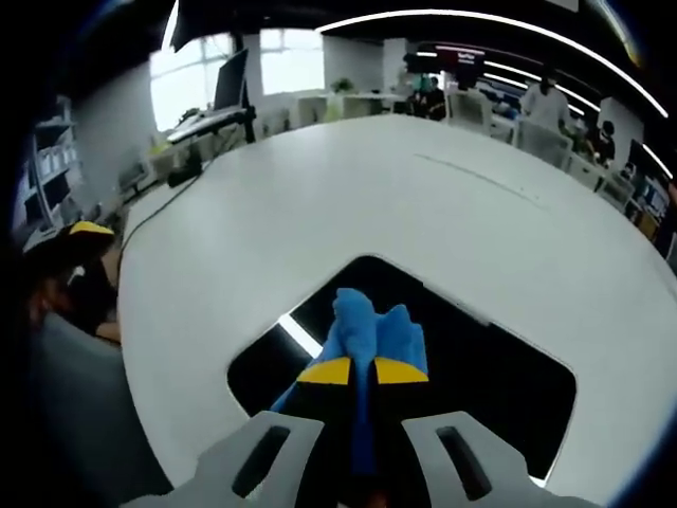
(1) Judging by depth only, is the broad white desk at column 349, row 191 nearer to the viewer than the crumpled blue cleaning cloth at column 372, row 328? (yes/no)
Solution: no
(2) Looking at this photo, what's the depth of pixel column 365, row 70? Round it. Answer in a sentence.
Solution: It's 175 inches away.
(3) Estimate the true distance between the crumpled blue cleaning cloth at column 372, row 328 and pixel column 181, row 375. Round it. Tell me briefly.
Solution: Best guess: 6 inches.
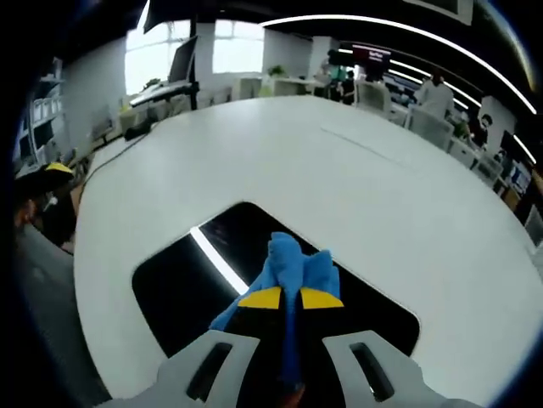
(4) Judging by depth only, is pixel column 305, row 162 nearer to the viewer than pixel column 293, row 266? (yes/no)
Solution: no
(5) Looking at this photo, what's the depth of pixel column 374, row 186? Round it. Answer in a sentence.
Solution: It's 10 inches away.
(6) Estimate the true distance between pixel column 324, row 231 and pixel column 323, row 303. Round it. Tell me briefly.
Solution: Best guess: 4 inches.
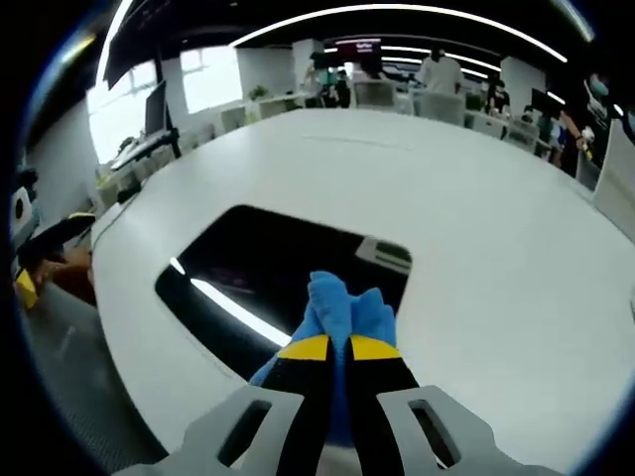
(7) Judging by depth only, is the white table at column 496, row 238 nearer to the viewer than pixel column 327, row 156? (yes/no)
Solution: yes
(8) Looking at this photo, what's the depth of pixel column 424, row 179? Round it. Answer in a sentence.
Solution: It's 12 inches away.
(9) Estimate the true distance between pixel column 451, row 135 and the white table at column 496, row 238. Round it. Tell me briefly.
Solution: Best guess: 22 inches.
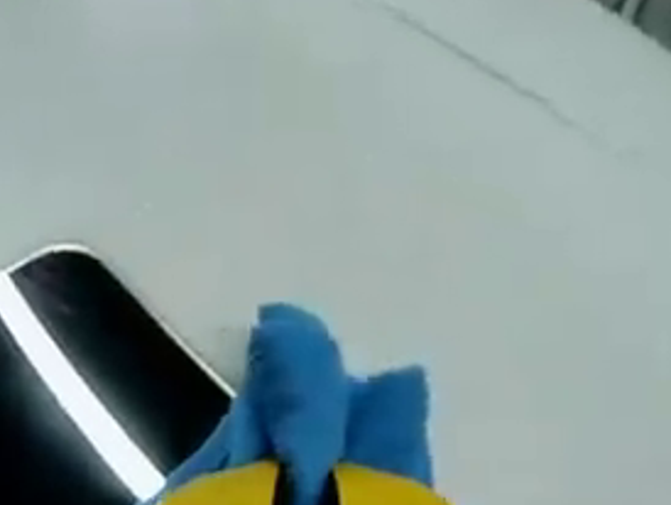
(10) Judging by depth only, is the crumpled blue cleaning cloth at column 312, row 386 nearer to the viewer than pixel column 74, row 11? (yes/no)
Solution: yes
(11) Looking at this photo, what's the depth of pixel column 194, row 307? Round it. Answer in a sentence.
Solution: It's 6 inches away.
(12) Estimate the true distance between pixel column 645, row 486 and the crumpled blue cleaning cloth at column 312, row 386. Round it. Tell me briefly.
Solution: Best guess: 6 inches.
